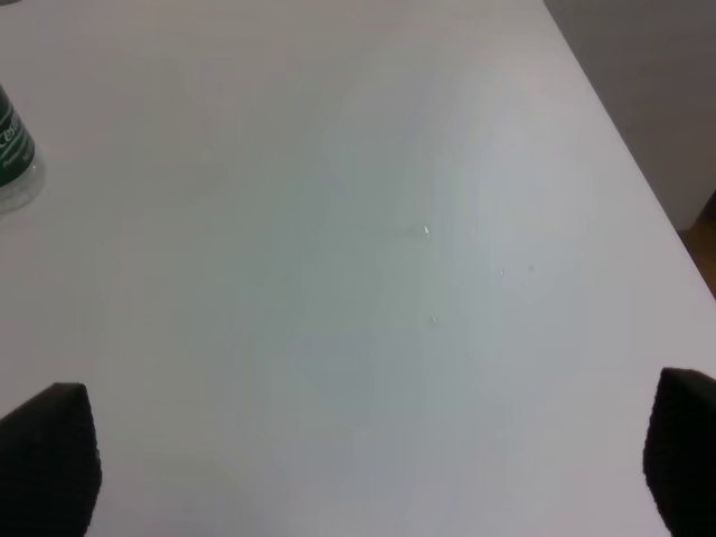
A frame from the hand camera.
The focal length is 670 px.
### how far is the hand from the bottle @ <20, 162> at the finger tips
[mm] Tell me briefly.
Measured from the fingertips, the bottle @ <20, 162> is 411 millimetres away.

